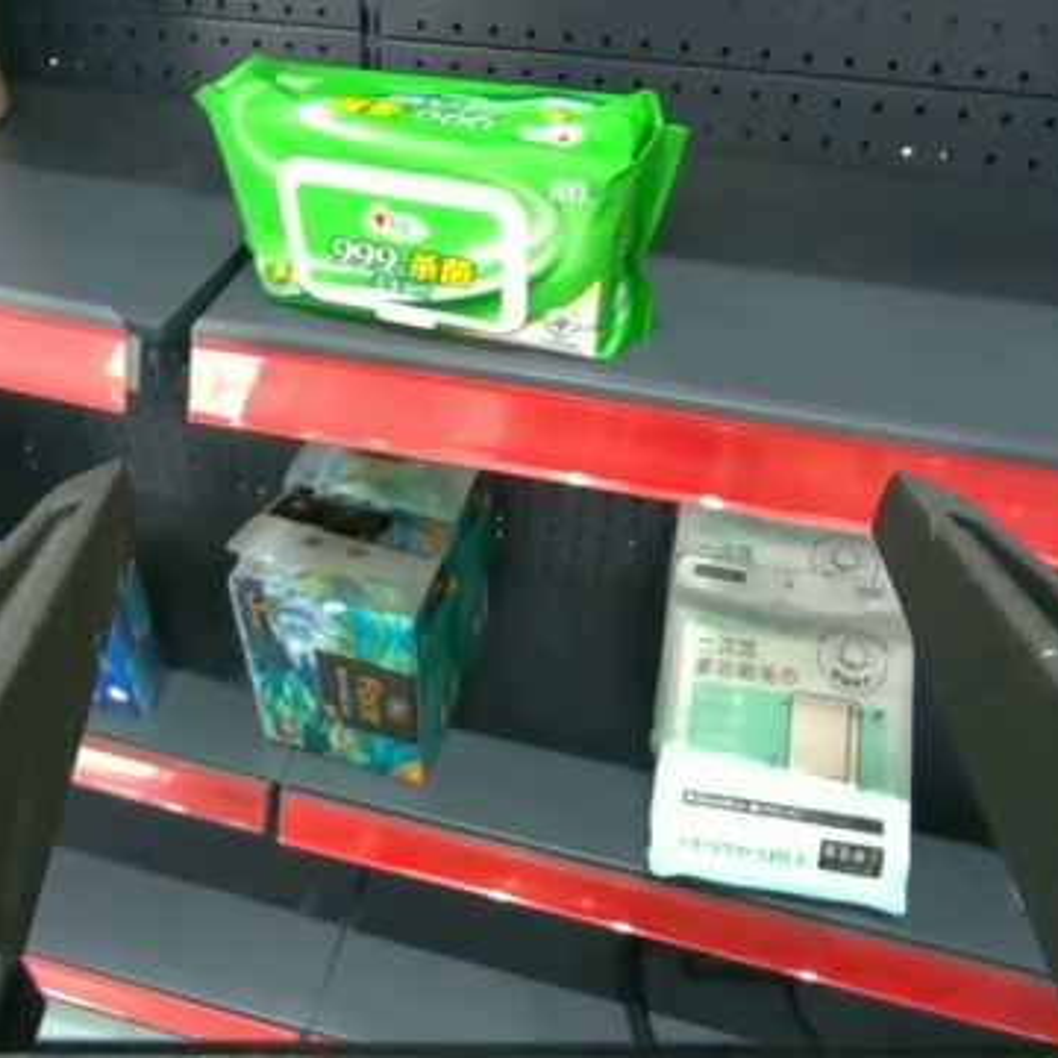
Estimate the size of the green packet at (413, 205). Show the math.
True size ≈ 18.2 cm
Endpoints: (236, 189), (655, 228)
Size in pixels = sqrt((655 - 236)^2 + (228 - 189)^2) = 421 px
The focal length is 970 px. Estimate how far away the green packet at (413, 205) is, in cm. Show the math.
Distance = focal length * true size / size in pixels = 970 * 18.2 / 421 = 41.9 cm
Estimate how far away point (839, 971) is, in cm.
65.3
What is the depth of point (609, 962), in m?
0.954
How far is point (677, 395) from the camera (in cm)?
41.1
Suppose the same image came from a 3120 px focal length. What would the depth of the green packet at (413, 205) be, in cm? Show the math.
Distance = focal length * true size / size in pixels = 3120 * 18.2 / 421 = 134.9 cm
